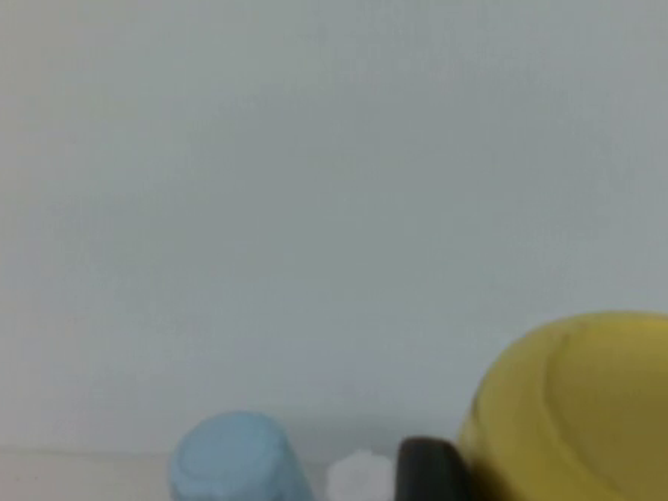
Q1. Please determine how far apart the spot at 483,265 and the spot at 134,436 are.
Options: 0.272 metres | 0.166 metres | 0.102 metres | 0.062 metres
A1. 0.272 metres

Q2. Give the depth of the spot at 90,152 relative to the camera.
Options: 1.011 metres | 0.224 metres | 0.476 metres | 0.106 metres
A2. 0.476 metres

Q3. The spot at 311,336 is it farther from camera than the spot at 467,477?
Options: Yes | No
A3. Yes

Q4. In this image, is the spot at 96,476 over 1.1 metres away from the camera?
Options: No | Yes
A4. No

Q5. farther from camera: the spot at 483,265 than the spot at 76,327?
Options: No | Yes
A5. No

Q6. Checking: how far is the spot at 467,477 from the spot at 76,327?
Options: 1.712 metres | 0.911 metres | 0.258 metres | 0.485 metres
A6. 0.485 metres

